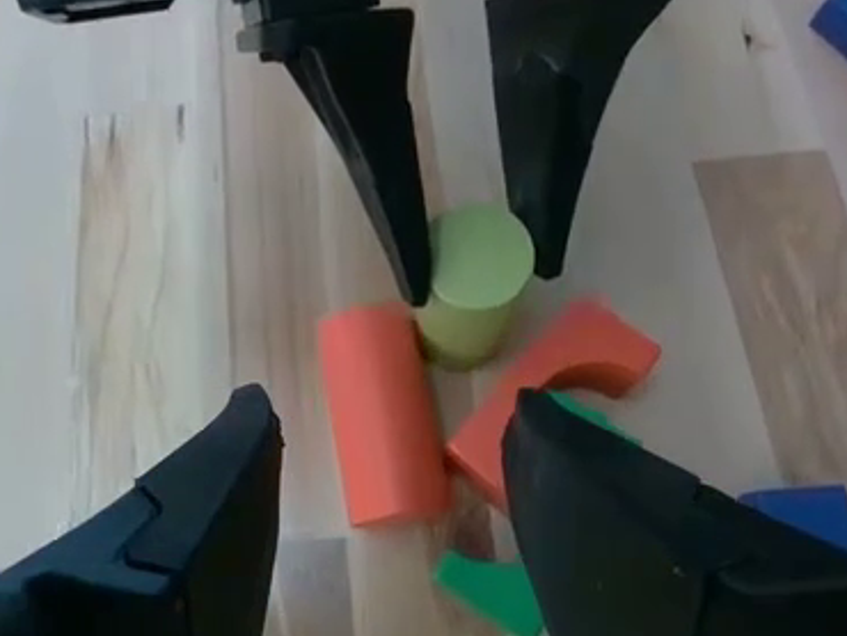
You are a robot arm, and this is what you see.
Would moving the gripper 200 mm in its pointing direction leave it still before the orange cylinder at (376,392)? Reply YES or NO.
=> NO
Would moving the gripper 100 mm in its pointing direction leave it still before the light green cylinder block at (484,255)? Reply YES or NO.
=> NO
how much to move the arm left or right and up or down so it lines up with the light green cylinder block at (484,255)
(Unit: mm)
=> 31 to the right; 2 up
